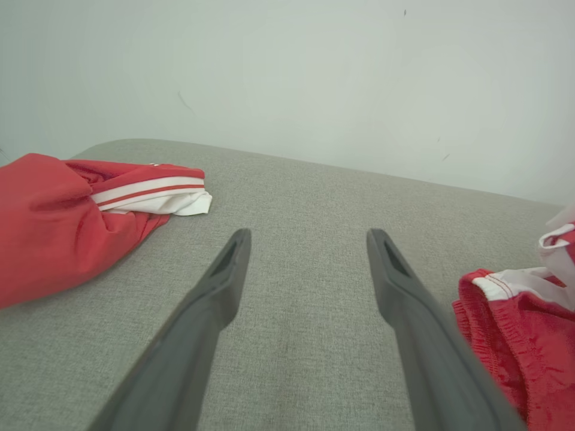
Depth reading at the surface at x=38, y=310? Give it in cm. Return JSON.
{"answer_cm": 20.8}
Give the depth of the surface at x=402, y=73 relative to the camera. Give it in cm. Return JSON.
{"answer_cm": 51.8}
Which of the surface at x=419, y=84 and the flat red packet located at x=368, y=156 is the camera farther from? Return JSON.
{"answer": null}
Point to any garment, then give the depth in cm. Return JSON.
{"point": [552, 348], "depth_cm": 18.3}
